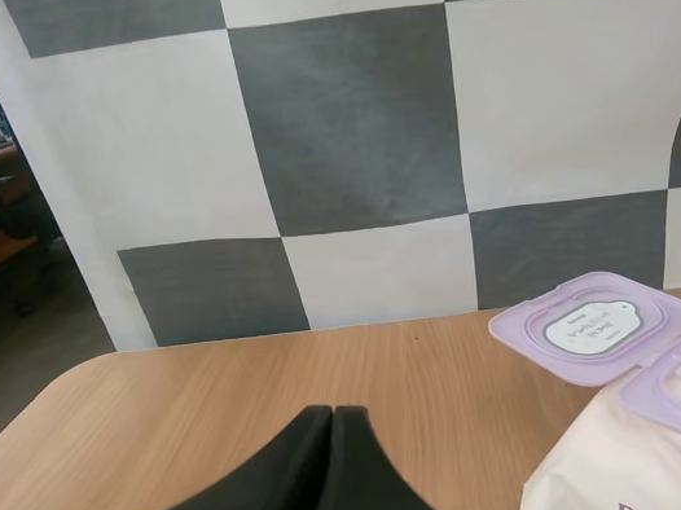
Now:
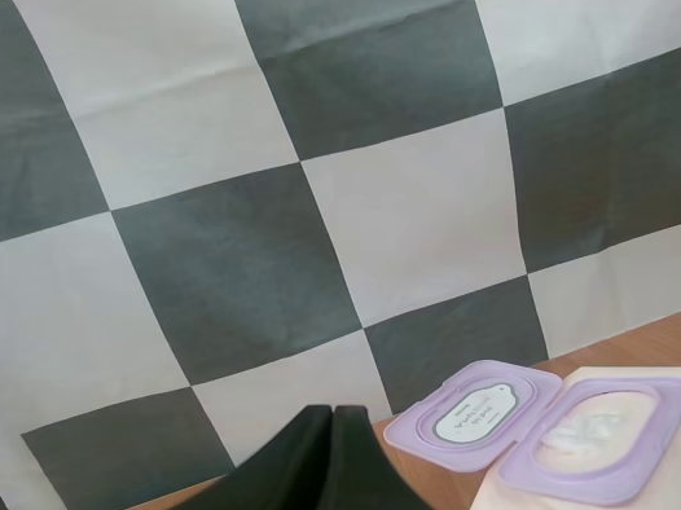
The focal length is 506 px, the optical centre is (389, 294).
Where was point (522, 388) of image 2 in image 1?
[649, 311]
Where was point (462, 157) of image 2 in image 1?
[641, 28]
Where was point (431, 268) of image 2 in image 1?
[561, 161]
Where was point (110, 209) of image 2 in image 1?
[227, 26]
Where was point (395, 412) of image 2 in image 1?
[486, 309]
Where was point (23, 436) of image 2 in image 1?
[119, 253]
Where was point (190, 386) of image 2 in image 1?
[281, 237]
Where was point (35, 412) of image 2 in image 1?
[131, 232]
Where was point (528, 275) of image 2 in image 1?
[669, 190]
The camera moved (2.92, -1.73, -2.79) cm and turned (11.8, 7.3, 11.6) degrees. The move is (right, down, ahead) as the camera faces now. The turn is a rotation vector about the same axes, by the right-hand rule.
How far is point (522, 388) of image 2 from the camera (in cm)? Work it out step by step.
Same point in image 1: (649, 311)
Lens distortion: small
Corrected for the turn = (649, 311) rotated by (-11.8, -7.3, -11.6) degrees = (585, 368)
Shift in x = 585 − 522 = 63 px
Pixels from centre = 585 − 389 = 196 px
Depth = (focal length × move right − pixels from centre × move ahead) / shift = (506 × 2.92 − 196 × (-2.79)) / 63 = (1477.52 − (-546.84)) / 63 = 2024.36 / 63 = 32.1 cm
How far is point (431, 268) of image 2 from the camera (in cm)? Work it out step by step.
Same point in image 1: (561, 161)
Lens distortion: small
Corrected for the turn = (561, 161) rotated by (-11.8, -7.3, -11.6) degrees = (469, 247)
Shift in x = 469 − 431 = 38 px
Pixels from centre = 469 − 389 = 80 px
Depth = (focal length × move right − pixels from centre × move ahead) / shift = (506 × 2.92 − 80 × (-2.79)) / 38 = (1477.52 − (-223.2)) / 38 = 1700.72 / 38 = 44.8 cm
